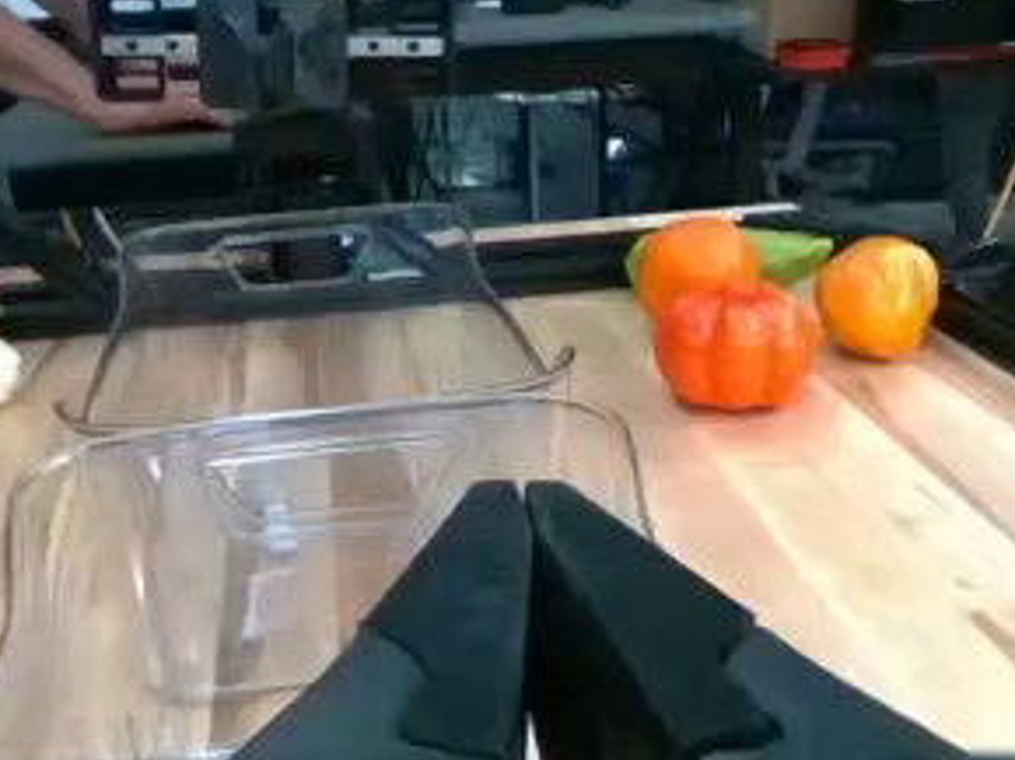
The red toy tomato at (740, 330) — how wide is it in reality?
81 millimeters.
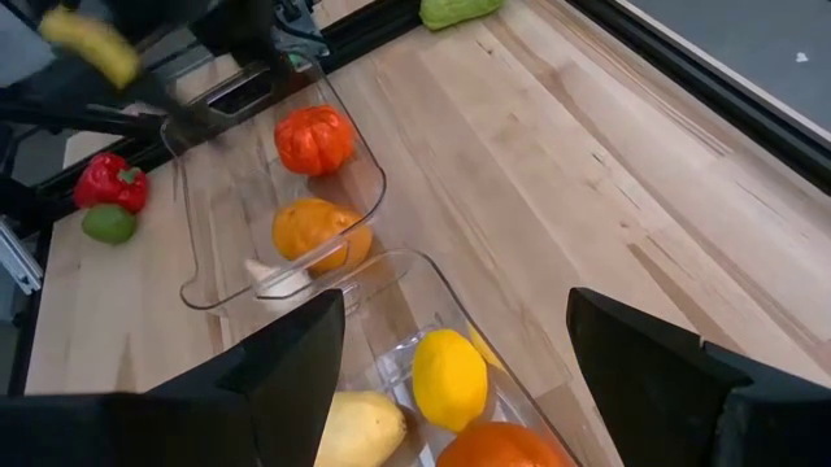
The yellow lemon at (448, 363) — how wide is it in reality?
50 millimeters.
